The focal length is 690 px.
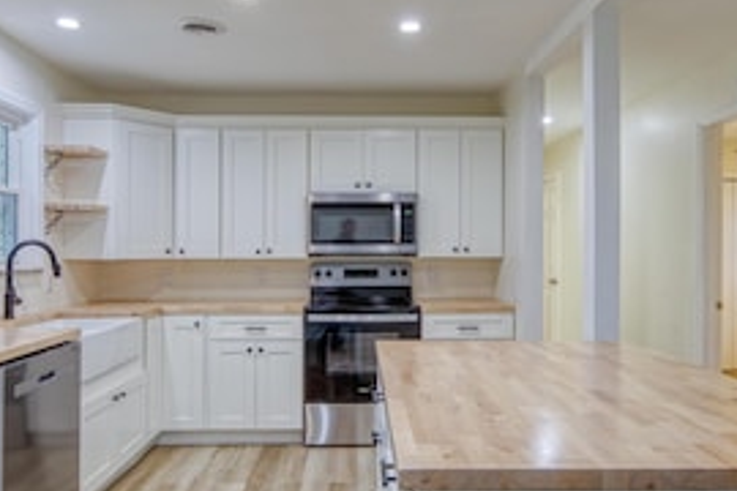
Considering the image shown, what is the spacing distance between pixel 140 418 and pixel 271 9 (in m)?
2.38

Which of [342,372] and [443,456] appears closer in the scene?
[443,456]

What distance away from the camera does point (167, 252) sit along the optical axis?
15.4 ft

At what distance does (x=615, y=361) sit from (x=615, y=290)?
0.72m

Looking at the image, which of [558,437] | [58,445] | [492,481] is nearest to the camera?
[492,481]

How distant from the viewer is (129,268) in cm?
496

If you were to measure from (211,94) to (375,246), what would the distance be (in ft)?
5.44

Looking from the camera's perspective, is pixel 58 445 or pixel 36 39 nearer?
pixel 58 445

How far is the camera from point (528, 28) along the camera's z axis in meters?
3.51

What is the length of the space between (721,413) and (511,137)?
329 cm

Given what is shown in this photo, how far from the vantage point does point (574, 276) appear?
6.69 m

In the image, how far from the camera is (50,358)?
9.15 feet

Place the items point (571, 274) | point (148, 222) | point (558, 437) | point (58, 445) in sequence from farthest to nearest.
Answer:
point (571, 274) > point (148, 222) > point (58, 445) > point (558, 437)

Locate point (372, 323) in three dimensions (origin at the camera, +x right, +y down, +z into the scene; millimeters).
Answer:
(45, 495, 4269)

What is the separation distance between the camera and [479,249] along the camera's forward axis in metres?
4.66

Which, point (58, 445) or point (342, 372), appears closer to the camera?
point (58, 445)

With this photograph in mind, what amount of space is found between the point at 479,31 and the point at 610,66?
85 cm

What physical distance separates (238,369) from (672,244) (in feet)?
9.66

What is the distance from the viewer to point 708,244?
399 centimetres

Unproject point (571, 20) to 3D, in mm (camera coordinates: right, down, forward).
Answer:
(978, -1060, 3235)

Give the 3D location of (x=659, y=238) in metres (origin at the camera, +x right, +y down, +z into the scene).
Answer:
(2.06, -0.04, 4.70)

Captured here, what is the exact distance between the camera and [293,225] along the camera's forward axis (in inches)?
186

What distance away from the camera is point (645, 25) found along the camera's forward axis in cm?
339
